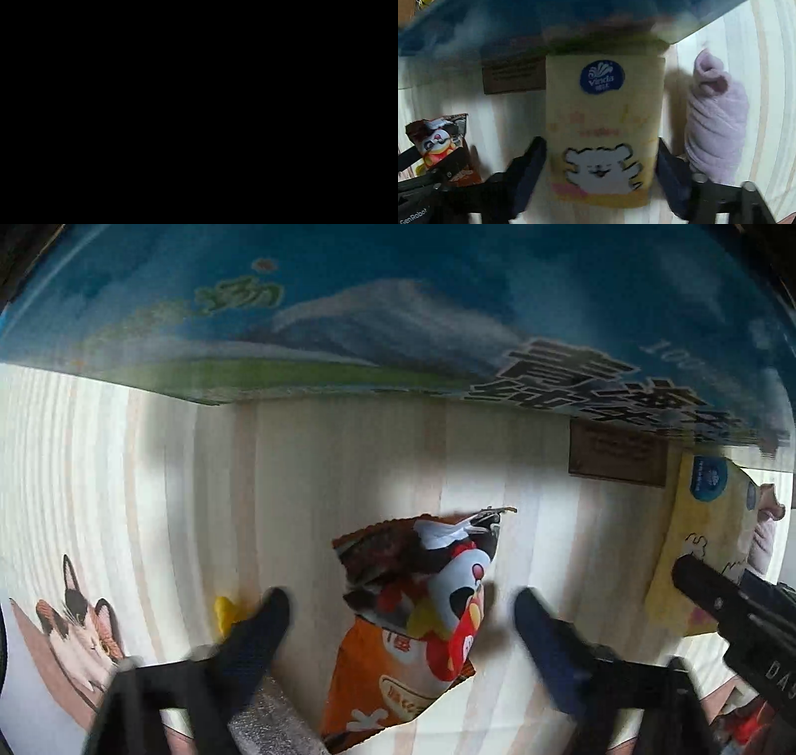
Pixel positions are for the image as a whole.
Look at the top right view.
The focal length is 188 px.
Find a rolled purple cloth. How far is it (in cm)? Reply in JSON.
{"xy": [717, 125], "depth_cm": 9.7}
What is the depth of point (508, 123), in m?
0.149
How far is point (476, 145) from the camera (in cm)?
15.8
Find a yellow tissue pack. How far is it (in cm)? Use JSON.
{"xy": [603, 128], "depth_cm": 9.8}
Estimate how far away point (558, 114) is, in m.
0.102
